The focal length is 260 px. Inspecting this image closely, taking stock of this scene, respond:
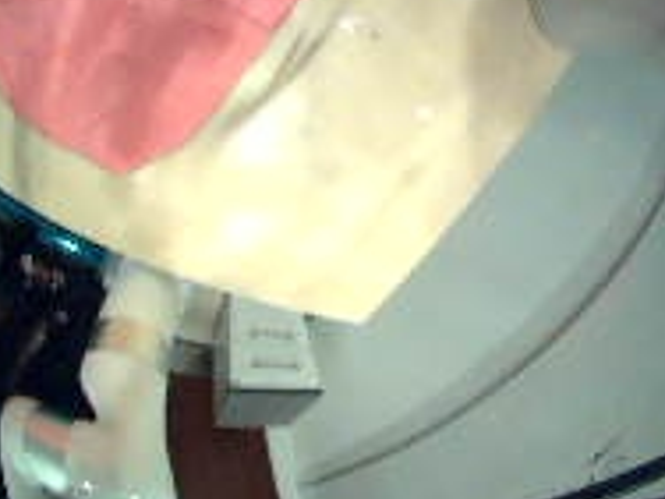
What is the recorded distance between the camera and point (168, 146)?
0.219 metres

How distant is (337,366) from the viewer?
118.5 centimetres

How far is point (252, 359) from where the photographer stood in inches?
41.38

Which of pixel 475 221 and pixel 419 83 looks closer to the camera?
pixel 419 83

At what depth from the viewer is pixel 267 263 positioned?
0.339 m

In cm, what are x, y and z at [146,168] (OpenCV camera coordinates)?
(-18.8, -7.4, 22.7)

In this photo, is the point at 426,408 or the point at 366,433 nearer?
the point at 426,408

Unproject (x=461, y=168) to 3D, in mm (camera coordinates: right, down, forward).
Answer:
(174, -106, 319)

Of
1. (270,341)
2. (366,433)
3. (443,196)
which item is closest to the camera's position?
(443,196)

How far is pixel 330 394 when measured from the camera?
1.172 meters

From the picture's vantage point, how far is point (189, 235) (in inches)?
11.26

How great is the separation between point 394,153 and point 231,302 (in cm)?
113.8

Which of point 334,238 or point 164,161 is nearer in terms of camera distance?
point 164,161

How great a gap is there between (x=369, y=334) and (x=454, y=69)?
101.2 centimetres

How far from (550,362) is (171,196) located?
2.773ft

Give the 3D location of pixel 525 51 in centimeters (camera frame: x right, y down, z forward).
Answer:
(24.7, -24.5, 22.4)

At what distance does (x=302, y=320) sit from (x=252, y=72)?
1.241m

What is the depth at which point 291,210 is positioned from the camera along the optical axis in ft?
0.980

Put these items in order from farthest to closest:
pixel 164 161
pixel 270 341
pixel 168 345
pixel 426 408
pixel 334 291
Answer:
1. pixel 270 341
2. pixel 426 408
3. pixel 334 291
4. pixel 168 345
5. pixel 164 161

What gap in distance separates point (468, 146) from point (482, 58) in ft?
0.374

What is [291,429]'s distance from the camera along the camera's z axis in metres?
1.338

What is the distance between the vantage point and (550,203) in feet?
1.975

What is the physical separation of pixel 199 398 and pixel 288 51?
1.617 m
